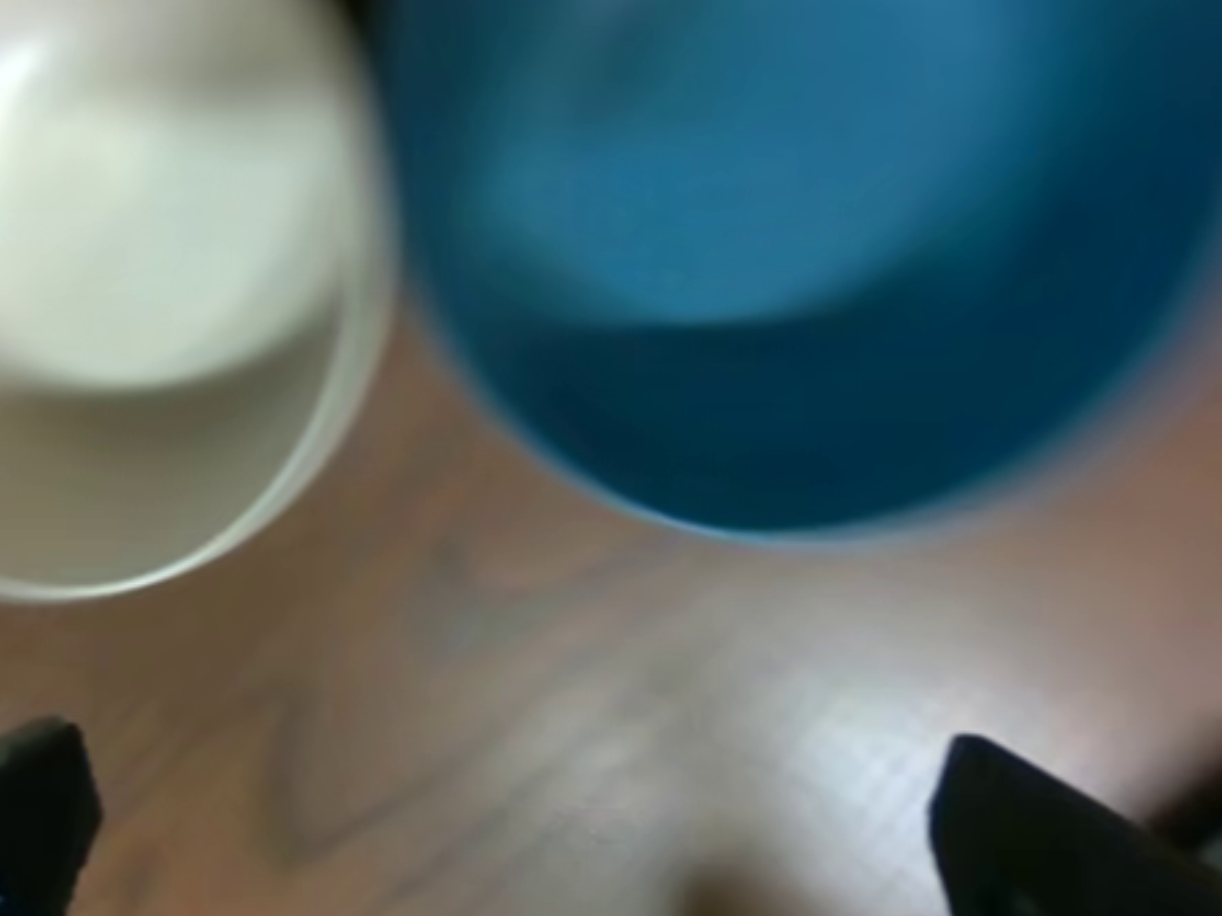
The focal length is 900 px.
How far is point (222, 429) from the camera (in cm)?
25.6
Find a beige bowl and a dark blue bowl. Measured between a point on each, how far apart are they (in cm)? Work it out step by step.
Beige bowl: at (12, 285), depth ≈ 26.3 cm
Dark blue bowl: at (837, 230), depth ≈ 23.0 cm
Gap in the image plane ≈ 23.1 cm
Depth gap = 26.3 - 23.0 = 3.3 cm
Total distance = sqrt(gap in the image plane^2 + depth gap^2) = sqrt(23.1^2 + 3.3^2) = 23.3 cm
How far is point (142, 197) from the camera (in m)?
0.25
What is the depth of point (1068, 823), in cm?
7.1
